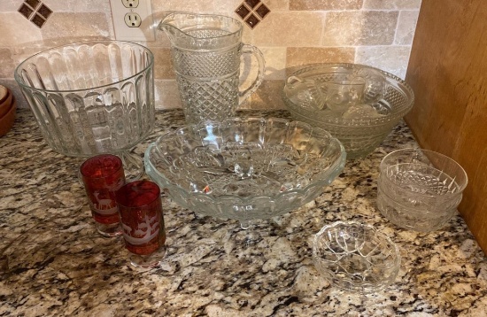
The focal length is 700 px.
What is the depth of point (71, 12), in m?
1.03
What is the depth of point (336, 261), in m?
0.85
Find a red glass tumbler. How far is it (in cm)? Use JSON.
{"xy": [143, 222], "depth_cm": 81.3}
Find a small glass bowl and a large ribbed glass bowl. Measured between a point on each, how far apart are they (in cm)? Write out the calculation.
Small glass bowl: pixel (420, 189), depth: about 93.7 cm
Large ribbed glass bowl: pixel (245, 166), depth: about 98.9 cm
Gap across the image: about 23.3 cm
Depth gap = 98.9 - 93.7 = 5.2 cm
Total distance = sqrt(gap across the image^2 + depth gap^2) = sqrt(23.3^2 + 5.2^2) = 23.9 cm
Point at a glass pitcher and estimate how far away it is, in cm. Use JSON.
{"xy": [209, 64], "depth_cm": 99.7}
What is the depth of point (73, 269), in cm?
83.3
